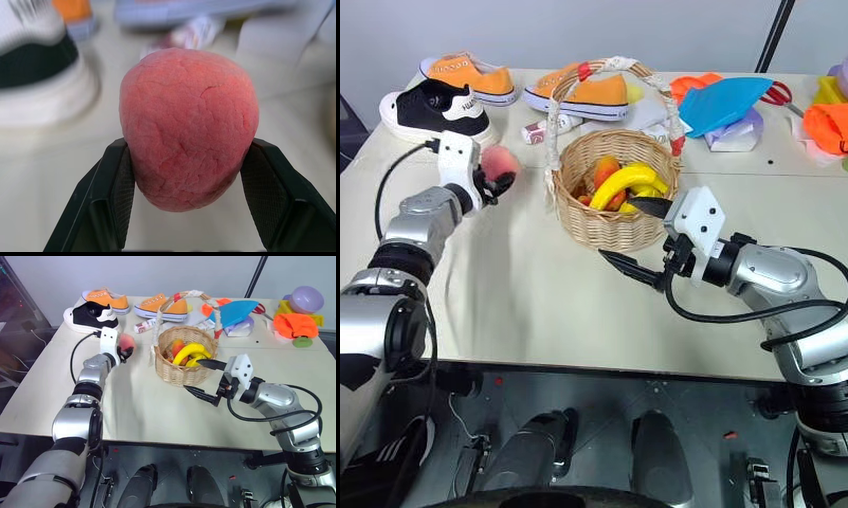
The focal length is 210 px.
Camera distance of the peach at [189, 128]? No need to be exact. Spell it out.

seven centimetres

I need to know if the spot at pixel [313, 53] is closer than 10 centimetres to the camera. (yes/no)

no

Is the spot at pixel [32, 156] in front of the spot at pixel [158, 139], as seen from the camera? (yes/no)

no

Find the real distance, not the image one, between the peach at [189, 128] and the spot at pixel [236, 130]. No need to be exact. Spell it out.

two centimetres

Which has the lower depth value, the spot at pixel [175, 79] or the spot at pixel [61, 29]?

the spot at pixel [175, 79]

